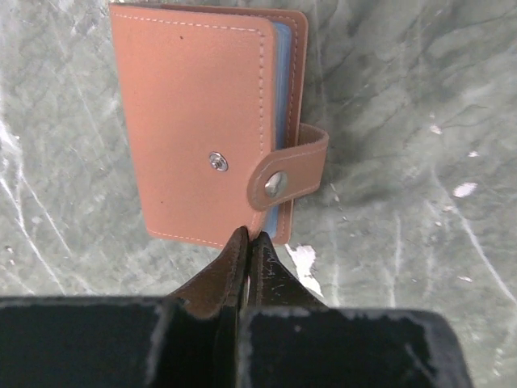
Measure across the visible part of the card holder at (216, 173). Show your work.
Real size: about 6.9 cm
Edges: (128, 133), (300, 108)
Apparent size = sqrt((300 - 128)^2 + (133 - 108)^2) = 174 px
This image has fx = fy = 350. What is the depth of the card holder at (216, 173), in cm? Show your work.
Depth = focal length * real size / apparent size = 350 * 6.9 / 174 = 13.9 cm
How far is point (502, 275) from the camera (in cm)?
15.4
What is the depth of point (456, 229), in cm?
15.0
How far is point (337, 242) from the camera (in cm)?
16.9
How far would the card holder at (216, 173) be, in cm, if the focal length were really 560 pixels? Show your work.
Depth = focal length * real size / apparent size = 560 * 6.9 / 174 = 22.2 cm
